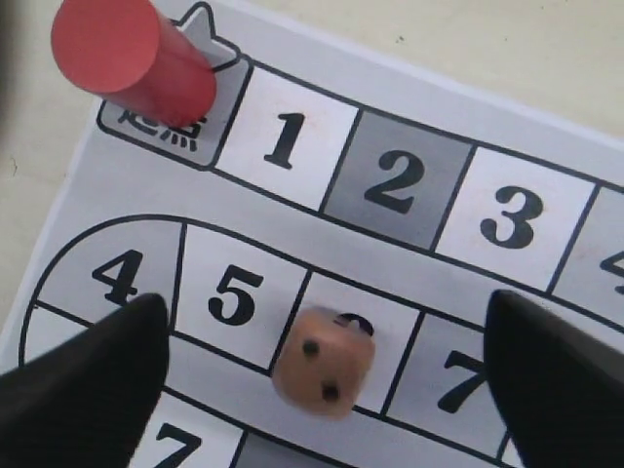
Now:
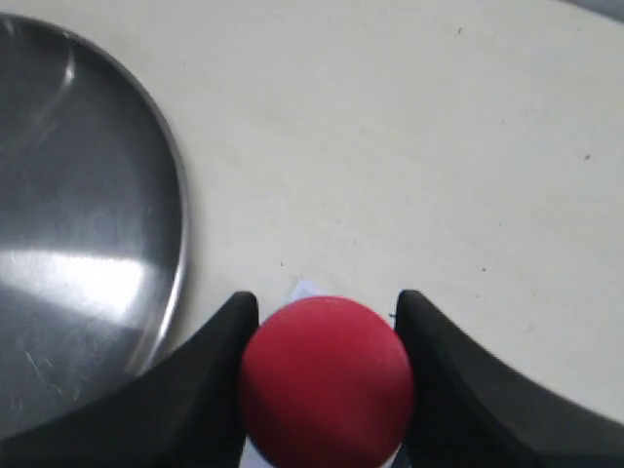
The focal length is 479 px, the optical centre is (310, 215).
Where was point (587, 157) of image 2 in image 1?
out of view
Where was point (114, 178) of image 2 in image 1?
out of view
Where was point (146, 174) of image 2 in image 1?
out of view
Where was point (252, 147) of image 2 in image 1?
out of view
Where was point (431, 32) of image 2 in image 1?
out of view
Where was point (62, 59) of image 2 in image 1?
out of view
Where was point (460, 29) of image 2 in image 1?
out of view
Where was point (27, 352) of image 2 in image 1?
out of view
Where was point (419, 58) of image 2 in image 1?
out of view
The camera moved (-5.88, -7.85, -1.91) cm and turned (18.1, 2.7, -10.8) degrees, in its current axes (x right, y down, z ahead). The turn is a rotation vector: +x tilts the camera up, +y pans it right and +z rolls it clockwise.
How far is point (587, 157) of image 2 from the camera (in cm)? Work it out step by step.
Same point in image 1: out of view, so can't triangulate
Estimated depth: about 26.0 cm
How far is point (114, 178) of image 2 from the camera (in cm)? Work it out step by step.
Same point in image 1: out of view, so can't triangulate
Estimated depth: about 25.2 cm
